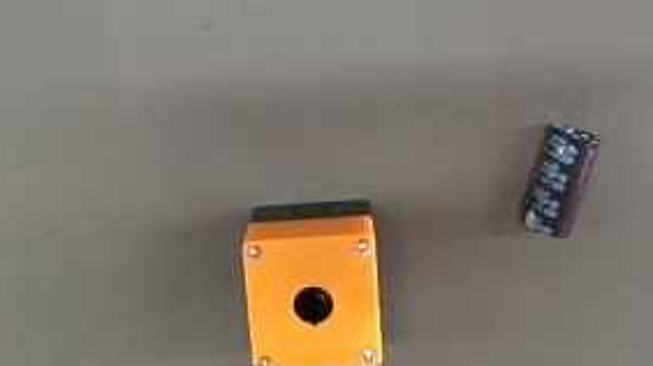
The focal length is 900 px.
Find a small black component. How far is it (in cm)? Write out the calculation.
Position in the image: (568, 149)
Edge pixels: (541, 233), (575, 127)
Apparent size = sqrt((575 - 541)**2 + (233 - 127)**2) = 111 px
True size ~ 6.4 cm
Depth = focal length * true size / apparent size = 900 * 6.4 / 111 = 51.9 cm
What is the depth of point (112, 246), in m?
0.545
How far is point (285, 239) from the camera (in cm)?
48.2
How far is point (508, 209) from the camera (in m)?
0.545
